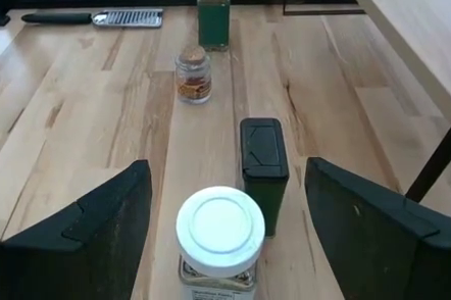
When the smooth white lid and the metal grater are slid together sideways, which edge of the smooth white lid makes contact, left or right? left
If every pixel's x is replaced by image width minus x, does the metal grater then sit to the left or right of the green-lidded jar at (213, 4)? right
